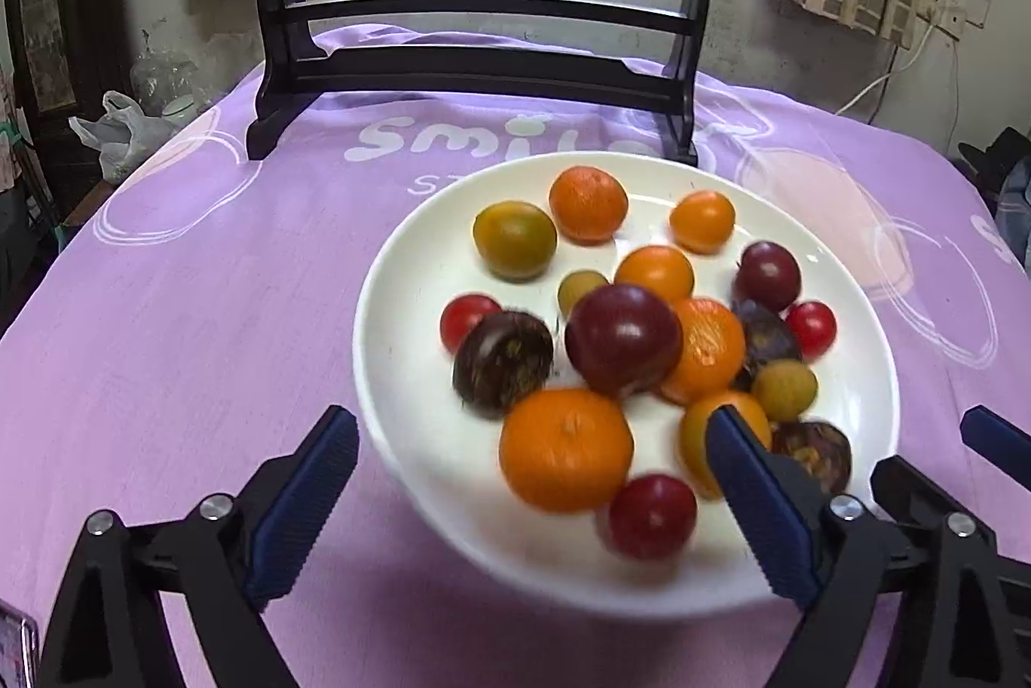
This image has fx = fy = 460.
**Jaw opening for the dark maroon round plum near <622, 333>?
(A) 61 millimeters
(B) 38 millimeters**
(B)

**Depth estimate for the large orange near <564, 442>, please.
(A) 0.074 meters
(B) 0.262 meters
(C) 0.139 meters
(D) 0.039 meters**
(C)

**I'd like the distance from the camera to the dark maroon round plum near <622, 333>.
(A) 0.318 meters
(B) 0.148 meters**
(B)

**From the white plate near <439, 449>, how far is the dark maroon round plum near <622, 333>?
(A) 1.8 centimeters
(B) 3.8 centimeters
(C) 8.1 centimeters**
(C)

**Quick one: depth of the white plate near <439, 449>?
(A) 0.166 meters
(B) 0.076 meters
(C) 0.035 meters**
(A)

